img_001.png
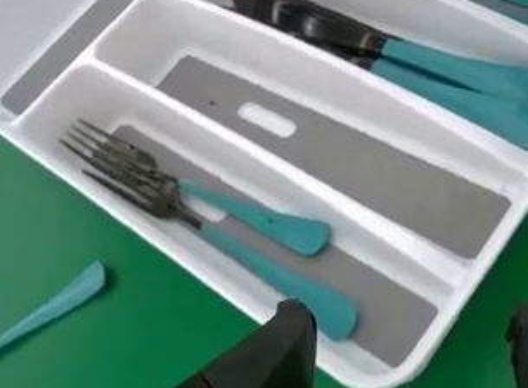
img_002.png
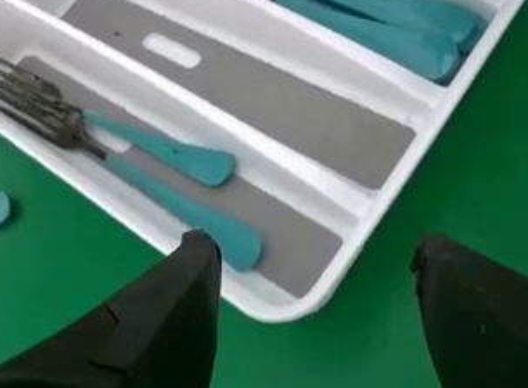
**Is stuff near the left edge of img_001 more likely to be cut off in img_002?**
yes

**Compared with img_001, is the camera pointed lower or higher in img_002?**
lower

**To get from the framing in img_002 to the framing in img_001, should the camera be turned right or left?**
left

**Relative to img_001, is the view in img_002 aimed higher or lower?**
lower

